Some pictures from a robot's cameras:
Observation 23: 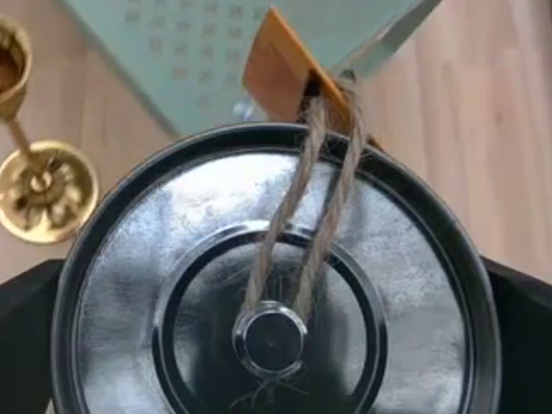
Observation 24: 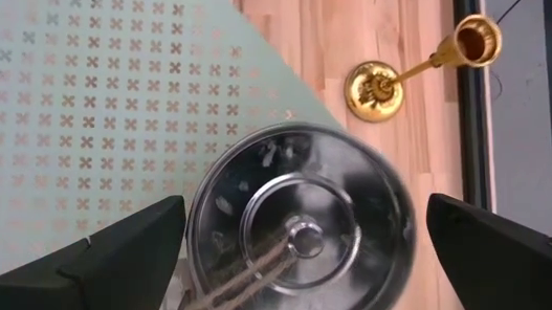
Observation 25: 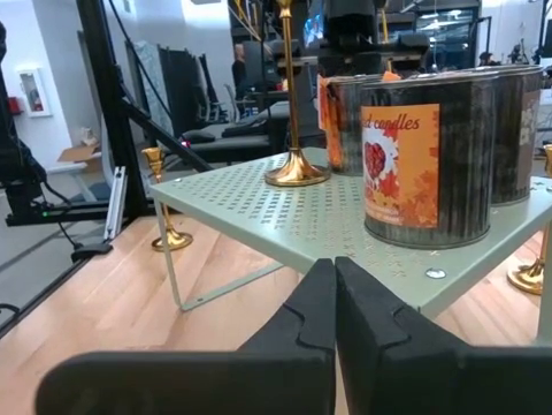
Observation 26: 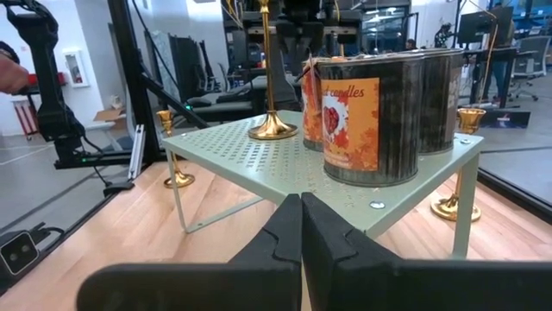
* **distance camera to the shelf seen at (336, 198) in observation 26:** 7.1 in.
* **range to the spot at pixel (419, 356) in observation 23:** 4.0 in.
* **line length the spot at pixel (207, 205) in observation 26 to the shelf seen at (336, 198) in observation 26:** 15.1 in.
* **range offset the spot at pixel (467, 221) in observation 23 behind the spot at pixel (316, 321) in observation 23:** 13.2 in.
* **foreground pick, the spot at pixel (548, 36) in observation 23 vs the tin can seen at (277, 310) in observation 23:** The tin can seen at (277, 310) in observation 23.
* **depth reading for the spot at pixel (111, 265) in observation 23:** 3.9 in.
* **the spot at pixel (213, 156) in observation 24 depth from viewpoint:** 7.9 in.
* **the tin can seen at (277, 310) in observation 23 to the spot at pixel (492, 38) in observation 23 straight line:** 17.8 in.
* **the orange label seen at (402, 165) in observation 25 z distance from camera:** 7.6 in.
